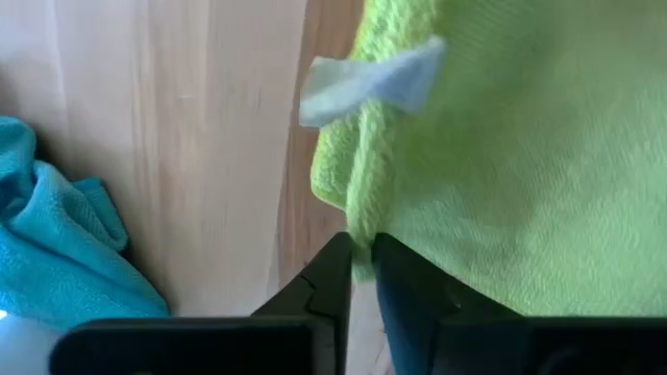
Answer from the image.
<question>quick one: does the towel at column 70, row 282 have to move left or right to line up with the gripper?</question>
<answer>right</answer>
<question>The white care tag at column 344, row 81 stays where it is. Does the towel at column 70, row 282 need to be moved left or right to reach it?</question>
<answer>right</answer>
<question>quick one: in the image, would the white care tag at column 344, row 81 go down or up to get to the towel at column 70, row 282?</question>
<answer>down</answer>
<question>Does moving the white care tag at column 344, row 81 to where the towel at column 70, row 282 is mean moving it farther from the camera or closer to the camera?</question>
<answer>farther</answer>
